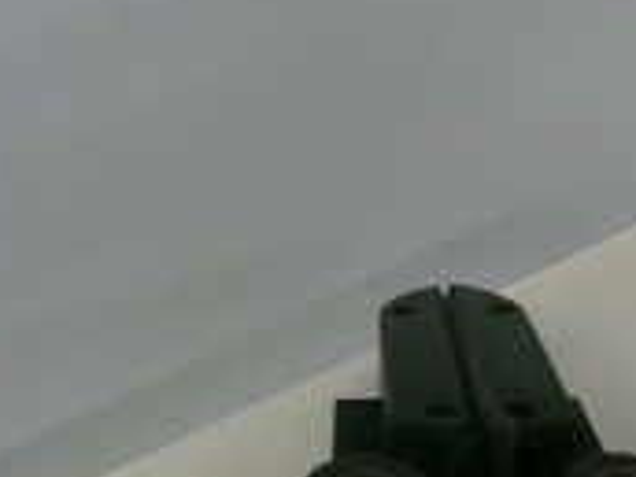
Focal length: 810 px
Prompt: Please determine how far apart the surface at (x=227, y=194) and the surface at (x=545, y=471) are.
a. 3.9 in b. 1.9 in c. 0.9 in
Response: a

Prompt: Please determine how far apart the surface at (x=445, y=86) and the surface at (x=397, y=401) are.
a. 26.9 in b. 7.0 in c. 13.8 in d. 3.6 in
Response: d

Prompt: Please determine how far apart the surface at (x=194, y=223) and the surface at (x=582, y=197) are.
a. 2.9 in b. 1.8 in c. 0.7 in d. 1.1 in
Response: a

